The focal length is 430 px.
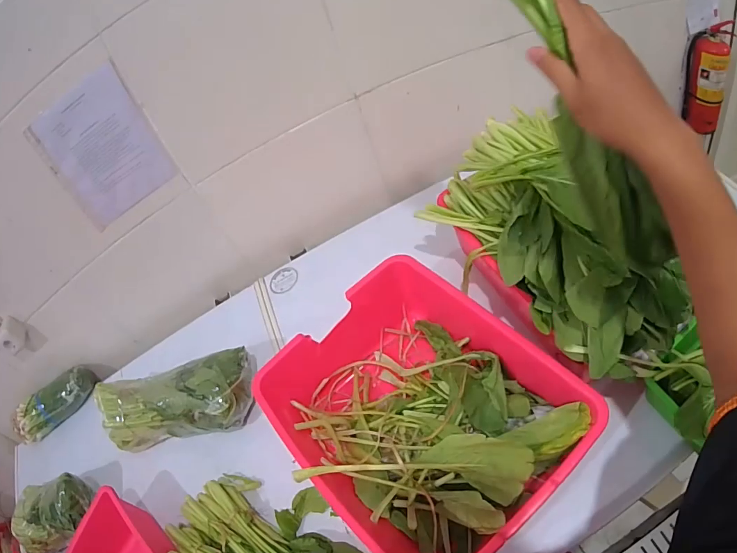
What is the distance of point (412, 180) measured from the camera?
41.55 inches

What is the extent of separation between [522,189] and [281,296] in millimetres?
592

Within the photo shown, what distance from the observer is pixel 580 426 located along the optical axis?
1.674 feet

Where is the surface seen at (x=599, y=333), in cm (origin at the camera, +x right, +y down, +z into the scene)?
(27.7, 7.0, 46.4)

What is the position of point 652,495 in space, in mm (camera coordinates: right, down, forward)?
(427, 351, 498)

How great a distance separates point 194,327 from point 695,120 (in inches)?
73.07

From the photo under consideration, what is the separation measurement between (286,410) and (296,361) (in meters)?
0.087

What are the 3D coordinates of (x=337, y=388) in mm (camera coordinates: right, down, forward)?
(-61, 203, 771)

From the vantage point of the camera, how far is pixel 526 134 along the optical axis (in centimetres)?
65.3

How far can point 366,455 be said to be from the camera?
24.23 inches

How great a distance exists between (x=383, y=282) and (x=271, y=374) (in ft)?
0.798

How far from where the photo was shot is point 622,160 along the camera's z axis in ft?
0.961

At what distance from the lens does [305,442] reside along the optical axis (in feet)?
2.133

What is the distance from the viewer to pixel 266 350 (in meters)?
0.899

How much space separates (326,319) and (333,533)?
43.3cm

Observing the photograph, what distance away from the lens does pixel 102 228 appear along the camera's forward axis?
0.828m

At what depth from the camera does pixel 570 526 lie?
0.516 meters
